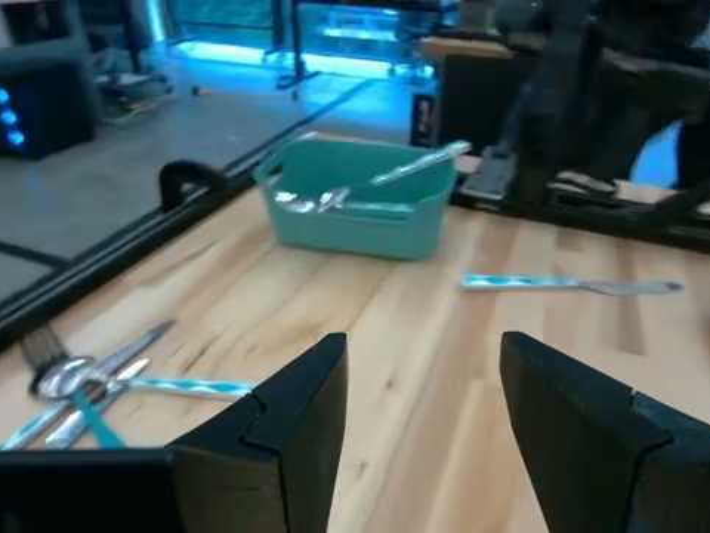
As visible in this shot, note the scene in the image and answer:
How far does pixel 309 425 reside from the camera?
70mm

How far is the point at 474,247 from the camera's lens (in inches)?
20.79

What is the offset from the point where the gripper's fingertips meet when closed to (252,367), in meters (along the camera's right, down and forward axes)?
(-0.096, 0.059, 0.269)

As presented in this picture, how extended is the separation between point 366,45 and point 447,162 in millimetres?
4293

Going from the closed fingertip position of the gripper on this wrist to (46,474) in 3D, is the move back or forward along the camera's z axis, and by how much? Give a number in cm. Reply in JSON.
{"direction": "back", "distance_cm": 7.3}

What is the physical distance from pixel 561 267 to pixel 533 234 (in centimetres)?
7.0

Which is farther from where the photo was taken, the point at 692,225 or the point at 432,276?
the point at 692,225

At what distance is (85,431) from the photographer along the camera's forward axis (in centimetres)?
32.8

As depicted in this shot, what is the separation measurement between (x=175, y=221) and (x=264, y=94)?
12.349ft

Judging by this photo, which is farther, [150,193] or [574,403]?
[150,193]

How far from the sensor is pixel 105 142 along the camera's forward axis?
123.31 inches

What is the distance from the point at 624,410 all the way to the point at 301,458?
4.6cm

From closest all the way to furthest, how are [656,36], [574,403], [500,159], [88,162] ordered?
[574,403] → [656,36] → [500,159] → [88,162]

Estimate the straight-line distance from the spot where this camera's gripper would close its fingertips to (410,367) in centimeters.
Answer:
27.5

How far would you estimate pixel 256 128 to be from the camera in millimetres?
3393

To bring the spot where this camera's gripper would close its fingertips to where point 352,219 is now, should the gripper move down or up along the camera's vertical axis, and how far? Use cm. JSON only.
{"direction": "up", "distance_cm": 6.7}

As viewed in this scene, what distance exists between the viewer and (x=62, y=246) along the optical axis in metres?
2.099

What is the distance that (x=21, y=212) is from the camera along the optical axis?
92.94 inches

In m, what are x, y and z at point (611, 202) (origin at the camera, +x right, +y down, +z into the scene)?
(0.320, -0.080, 0.579)

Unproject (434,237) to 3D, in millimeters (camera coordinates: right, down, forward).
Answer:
(83, -30, 500)

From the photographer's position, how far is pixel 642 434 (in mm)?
60

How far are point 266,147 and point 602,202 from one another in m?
2.674

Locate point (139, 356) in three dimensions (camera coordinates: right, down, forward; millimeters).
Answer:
(-171, 71, 390)

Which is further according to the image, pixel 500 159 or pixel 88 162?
pixel 88 162

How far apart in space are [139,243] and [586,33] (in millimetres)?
443

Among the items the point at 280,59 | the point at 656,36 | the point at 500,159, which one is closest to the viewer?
the point at 656,36

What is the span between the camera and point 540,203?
580 mm
